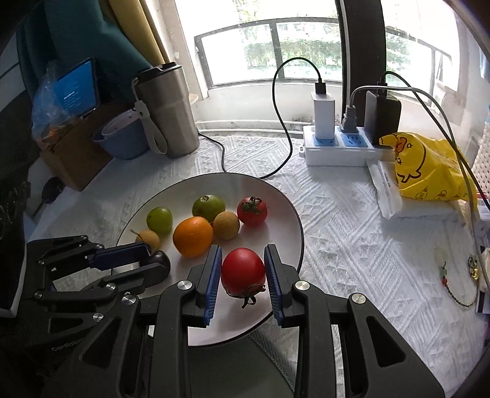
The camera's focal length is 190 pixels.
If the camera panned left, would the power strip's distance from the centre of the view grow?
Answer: yes
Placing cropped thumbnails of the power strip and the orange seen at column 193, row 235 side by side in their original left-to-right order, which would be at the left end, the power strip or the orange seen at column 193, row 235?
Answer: the orange
